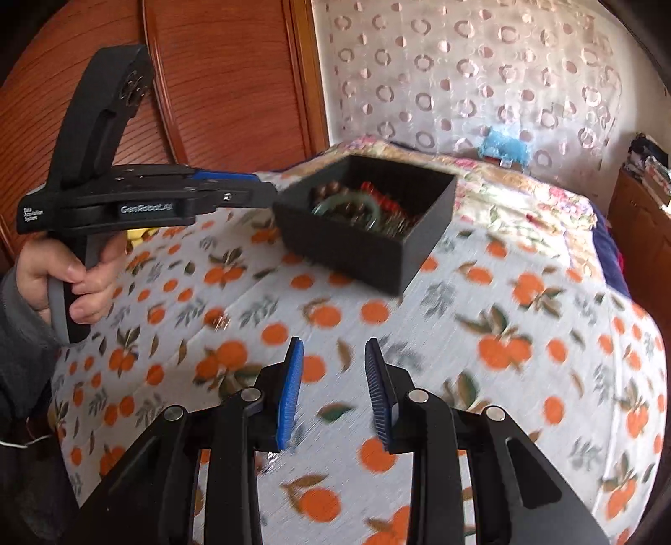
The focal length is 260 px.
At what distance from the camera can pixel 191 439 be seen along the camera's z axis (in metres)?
0.060

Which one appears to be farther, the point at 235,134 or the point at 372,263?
the point at 235,134

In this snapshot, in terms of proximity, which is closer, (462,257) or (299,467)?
(299,467)

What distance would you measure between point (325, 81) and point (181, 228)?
85.55 inches

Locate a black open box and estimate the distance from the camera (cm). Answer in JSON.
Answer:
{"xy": [348, 252], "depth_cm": 18.9}

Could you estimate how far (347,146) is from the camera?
1233 millimetres

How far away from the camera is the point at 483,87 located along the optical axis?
3.826 ft

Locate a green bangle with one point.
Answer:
[331, 206]

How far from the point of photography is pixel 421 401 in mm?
73

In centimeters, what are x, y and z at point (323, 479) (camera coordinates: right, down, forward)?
(-0.6, 10.7, 11.1)

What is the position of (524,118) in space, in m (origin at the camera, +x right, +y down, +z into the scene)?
(1.319, -1.141, 1.138)

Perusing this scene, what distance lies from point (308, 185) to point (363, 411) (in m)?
0.203

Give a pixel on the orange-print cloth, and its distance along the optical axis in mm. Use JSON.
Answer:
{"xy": [503, 294], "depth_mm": 177}

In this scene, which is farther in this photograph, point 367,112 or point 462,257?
point 367,112

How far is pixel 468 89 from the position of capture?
1244 mm

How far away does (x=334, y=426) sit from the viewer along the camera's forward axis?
0.435 ft

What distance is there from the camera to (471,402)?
12.8 cm

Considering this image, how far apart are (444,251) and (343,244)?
0.327 ft

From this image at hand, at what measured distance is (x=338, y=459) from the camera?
0.389 feet

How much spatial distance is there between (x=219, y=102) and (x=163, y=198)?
0.980m
